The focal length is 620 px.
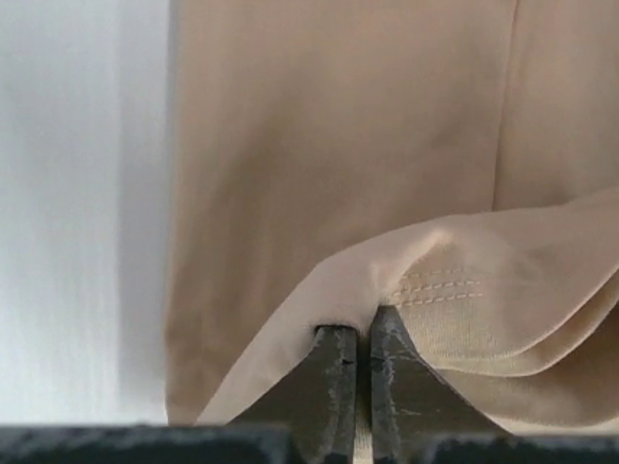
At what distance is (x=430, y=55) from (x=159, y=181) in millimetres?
112

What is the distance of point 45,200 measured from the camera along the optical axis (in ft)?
0.736

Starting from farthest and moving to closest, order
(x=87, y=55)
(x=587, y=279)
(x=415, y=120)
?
1. (x=415, y=120)
2. (x=87, y=55)
3. (x=587, y=279)

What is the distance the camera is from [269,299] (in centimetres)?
23.9

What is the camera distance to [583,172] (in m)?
0.255

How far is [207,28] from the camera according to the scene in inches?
8.75

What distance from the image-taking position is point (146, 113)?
224 millimetres

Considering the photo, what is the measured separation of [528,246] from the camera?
6.40 inches

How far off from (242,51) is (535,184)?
0.129 meters

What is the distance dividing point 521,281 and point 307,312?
0.062 metres

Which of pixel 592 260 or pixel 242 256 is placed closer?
pixel 592 260

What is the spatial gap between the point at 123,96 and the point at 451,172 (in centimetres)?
12.4

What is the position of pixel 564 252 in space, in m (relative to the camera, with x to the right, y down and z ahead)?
(0.070, 0.005, 0.163)

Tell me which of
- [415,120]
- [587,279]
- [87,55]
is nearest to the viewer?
[587,279]

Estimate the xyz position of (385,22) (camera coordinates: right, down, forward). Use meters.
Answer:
(0.029, -0.078, 0.232)

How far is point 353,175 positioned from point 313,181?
0.016 meters

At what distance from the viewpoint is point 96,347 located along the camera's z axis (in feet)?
0.779

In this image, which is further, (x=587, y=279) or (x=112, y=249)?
(x=112, y=249)

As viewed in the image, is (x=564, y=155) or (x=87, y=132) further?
(x=564, y=155)

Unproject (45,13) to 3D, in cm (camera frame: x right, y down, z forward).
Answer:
(-8.5, -7.1, 21.3)

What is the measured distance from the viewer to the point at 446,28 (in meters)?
0.236

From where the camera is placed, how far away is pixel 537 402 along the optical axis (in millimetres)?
164
